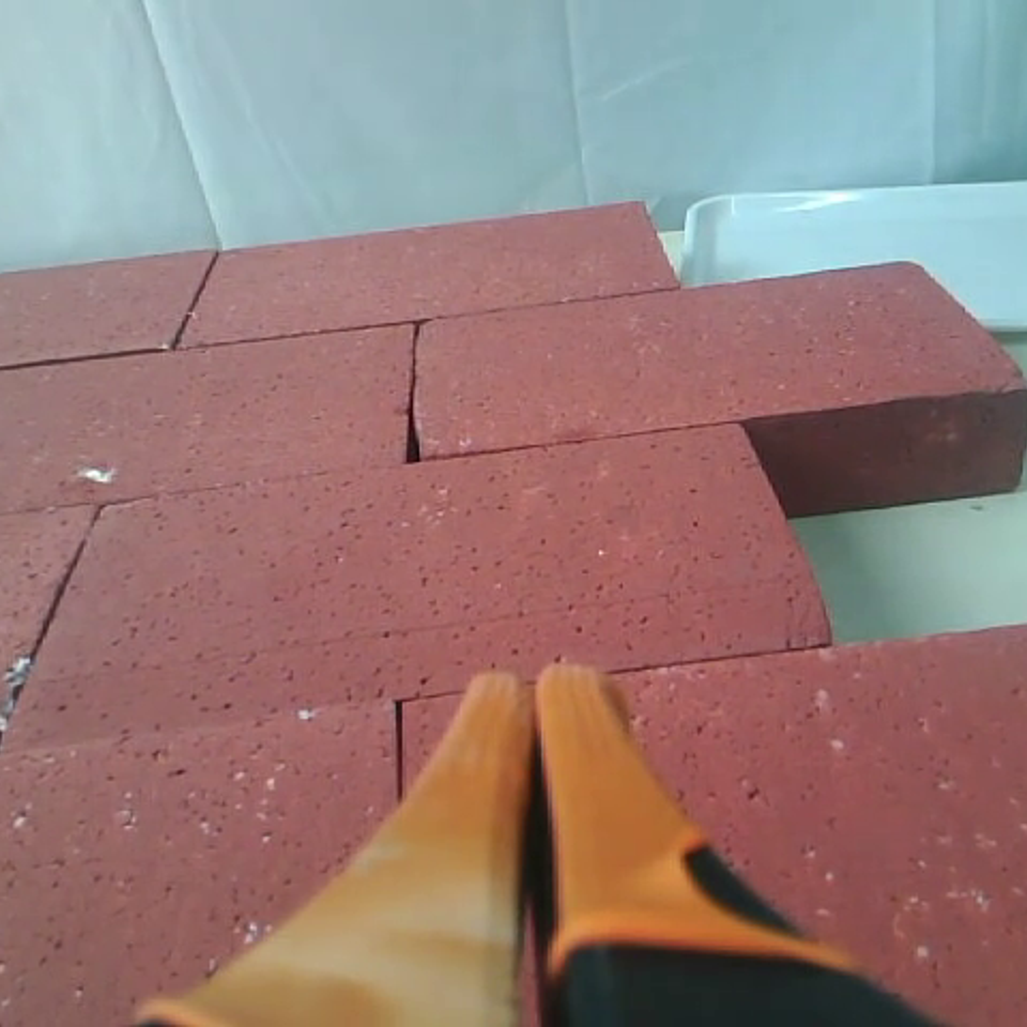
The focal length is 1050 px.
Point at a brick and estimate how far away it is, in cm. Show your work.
Position in the image: (874, 396)
Opposite edges: (420, 441), (1017, 369)
Size in pixels = sqrt((1017 - 420)**2 + (441 - 369)**2) = 601 px
Physical size ~ 23.0 cm
Distance = focal length * physical size / size in pixels = 1050 * 23.0 / 601 = 40.2 cm
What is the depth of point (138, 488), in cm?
39.6
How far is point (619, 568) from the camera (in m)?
0.331
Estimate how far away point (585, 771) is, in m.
0.092
